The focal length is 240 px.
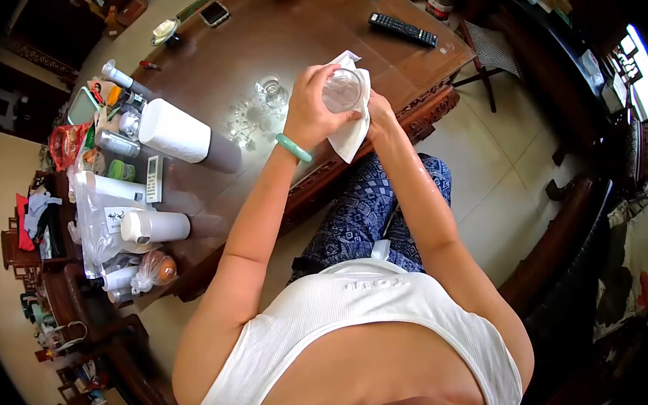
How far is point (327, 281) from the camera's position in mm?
296

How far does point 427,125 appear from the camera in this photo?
0.674m

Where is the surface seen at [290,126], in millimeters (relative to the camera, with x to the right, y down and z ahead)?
(-51, -115, 339)

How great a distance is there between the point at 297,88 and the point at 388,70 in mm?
248

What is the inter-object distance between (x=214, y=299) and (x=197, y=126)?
1.219 feet

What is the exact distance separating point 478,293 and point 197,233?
1.791 ft

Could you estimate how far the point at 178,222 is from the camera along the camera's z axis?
0.438 meters

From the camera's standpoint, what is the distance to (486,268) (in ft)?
3.869

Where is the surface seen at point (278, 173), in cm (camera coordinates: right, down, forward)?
(-6.7, -4.3, 34.2)

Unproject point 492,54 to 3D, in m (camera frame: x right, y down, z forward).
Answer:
(0.771, -0.654, 0.684)

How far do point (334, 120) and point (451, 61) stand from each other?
1.234 ft

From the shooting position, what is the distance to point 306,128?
13.20 inches

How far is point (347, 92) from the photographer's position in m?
0.385

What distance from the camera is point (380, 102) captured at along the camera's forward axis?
34.6cm

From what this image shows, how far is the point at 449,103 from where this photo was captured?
657mm

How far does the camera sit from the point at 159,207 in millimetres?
494
